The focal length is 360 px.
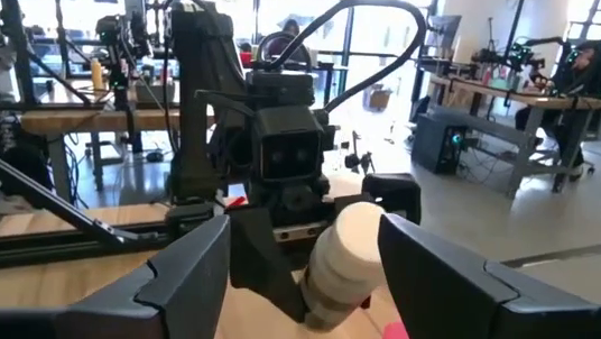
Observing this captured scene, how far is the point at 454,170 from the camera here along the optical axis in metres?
3.642

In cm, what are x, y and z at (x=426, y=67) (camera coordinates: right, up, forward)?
(143.4, 116.0, 425.8)

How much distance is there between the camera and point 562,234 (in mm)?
2689

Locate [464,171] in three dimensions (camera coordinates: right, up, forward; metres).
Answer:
(1.574, -0.016, 3.604)

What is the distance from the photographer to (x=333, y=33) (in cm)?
473.3

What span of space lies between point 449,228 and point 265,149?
2.659 m

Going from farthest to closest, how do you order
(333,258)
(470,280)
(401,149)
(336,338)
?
(401,149), (336,338), (333,258), (470,280)

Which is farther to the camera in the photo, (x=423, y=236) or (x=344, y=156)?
(x=344, y=156)

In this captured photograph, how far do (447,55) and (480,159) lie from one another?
1234mm

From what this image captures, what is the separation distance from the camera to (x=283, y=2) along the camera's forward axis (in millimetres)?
4485

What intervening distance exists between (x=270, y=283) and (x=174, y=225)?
0.080 m

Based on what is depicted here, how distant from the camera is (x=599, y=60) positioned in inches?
124.95

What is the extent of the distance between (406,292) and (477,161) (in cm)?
389.7

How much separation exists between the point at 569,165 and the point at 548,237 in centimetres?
110.9

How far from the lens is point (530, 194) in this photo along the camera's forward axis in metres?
3.328

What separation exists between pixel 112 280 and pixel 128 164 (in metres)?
2.602

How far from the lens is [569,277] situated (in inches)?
86.69

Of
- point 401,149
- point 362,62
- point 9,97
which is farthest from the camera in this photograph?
point 362,62

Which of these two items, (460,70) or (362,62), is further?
(362,62)

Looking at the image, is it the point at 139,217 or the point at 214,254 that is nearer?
the point at 214,254

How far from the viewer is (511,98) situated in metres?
3.134

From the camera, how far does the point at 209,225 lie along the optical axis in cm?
9.5

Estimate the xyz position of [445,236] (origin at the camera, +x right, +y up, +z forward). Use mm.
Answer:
(986, -455, 2545)
